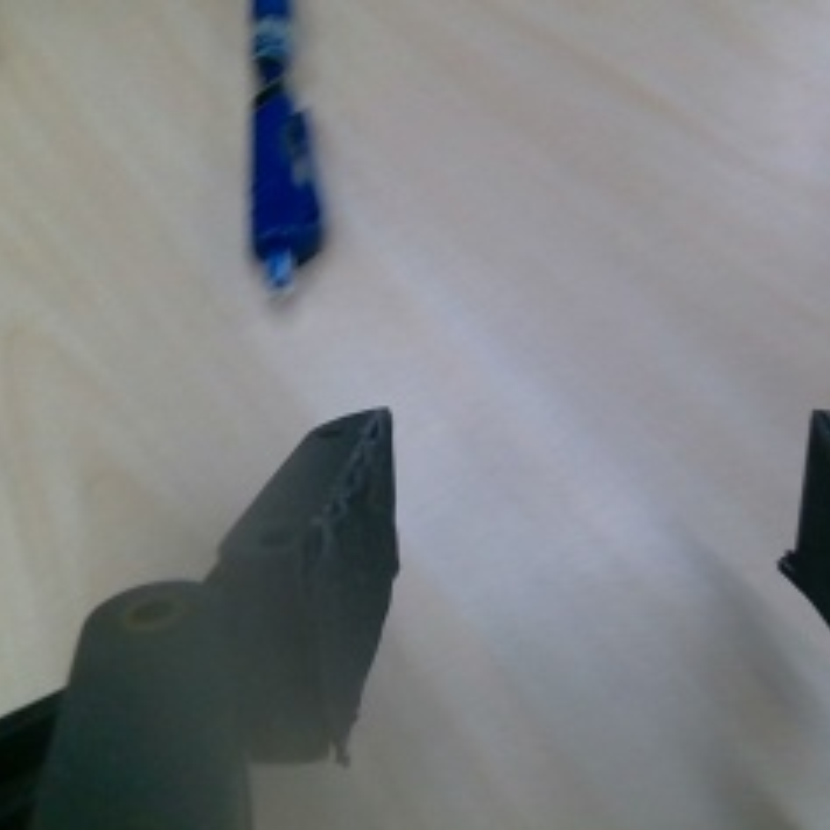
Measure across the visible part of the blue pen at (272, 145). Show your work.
Real size ≈ 1.2 cm
Opposite edges: (253, 145), (309, 145)
Apparent size = 309 − 253 = 56 px
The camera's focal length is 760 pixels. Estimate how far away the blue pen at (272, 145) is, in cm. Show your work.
Depth = focal length × real size / apparent size = 760 × 1.2 / 56 = 16.3 cm
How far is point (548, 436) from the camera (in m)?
0.142
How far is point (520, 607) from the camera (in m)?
0.125
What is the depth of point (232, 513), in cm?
13.4
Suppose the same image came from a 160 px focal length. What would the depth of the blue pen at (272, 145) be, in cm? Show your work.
Depth = focal length × real size / apparent size = 160 × 1.2 / 56 = 3.4 cm
